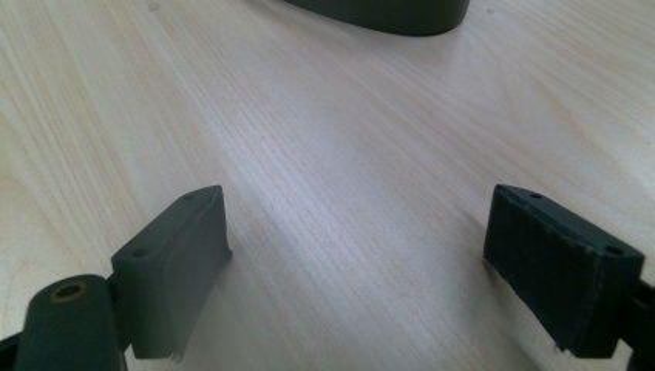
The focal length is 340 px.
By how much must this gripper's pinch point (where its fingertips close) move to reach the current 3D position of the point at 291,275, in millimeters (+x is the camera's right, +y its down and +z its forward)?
(-22, 27, 13)

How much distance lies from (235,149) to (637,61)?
0.708 ft

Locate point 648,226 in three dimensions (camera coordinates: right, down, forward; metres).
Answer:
(0.128, 0.017, 0.134)

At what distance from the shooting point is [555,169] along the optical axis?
14.7cm

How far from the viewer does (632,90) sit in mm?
169

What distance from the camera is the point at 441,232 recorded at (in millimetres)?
133

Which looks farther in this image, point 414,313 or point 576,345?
point 414,313

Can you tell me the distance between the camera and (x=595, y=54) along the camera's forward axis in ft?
0.597

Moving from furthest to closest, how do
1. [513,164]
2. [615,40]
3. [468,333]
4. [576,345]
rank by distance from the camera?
1. [615,40]
2. [513,164]
3. [468,333]
4. [576,345]

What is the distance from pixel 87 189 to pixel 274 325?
10.2cm

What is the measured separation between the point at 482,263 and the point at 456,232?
0.015 metres

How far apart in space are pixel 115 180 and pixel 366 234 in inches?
4.41

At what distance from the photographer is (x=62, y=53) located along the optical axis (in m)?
0.187

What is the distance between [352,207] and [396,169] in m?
0.027

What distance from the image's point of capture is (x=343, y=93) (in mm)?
170

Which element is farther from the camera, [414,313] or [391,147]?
[391,147]

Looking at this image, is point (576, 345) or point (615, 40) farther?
point (615, 40)

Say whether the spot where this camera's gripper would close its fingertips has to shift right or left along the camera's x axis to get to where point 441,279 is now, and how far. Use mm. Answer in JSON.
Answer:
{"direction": "right", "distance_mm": 33}

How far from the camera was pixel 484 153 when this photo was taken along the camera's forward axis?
0.151 metres

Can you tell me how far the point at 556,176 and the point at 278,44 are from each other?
155 mm

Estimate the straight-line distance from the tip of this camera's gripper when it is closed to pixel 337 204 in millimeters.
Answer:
28

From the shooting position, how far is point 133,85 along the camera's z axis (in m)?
0.174

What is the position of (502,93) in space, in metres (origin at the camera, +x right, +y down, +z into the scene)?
(0.089, -0.046, 0.169)

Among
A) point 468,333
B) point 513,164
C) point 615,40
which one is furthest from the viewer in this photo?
point 615,40

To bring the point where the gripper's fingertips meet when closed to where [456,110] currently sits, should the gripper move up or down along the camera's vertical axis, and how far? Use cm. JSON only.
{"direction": "up", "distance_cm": 4.3}

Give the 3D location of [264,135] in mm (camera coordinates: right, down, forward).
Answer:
(-29, -23, 158)

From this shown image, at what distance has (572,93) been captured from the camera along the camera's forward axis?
0.169 m
